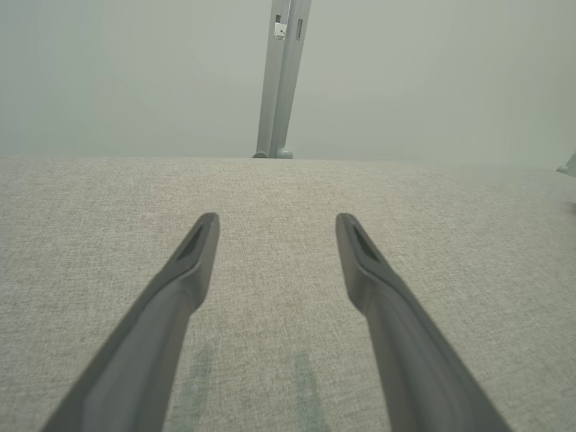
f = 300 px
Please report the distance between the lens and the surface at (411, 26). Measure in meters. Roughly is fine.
0.59m.
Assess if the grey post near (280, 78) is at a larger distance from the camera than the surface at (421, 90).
No.
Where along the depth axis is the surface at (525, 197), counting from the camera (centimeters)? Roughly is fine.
36cm.
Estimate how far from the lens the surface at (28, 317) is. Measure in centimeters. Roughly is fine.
14cm.
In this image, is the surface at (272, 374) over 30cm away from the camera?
No.
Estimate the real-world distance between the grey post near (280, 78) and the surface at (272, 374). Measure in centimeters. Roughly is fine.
56cm.
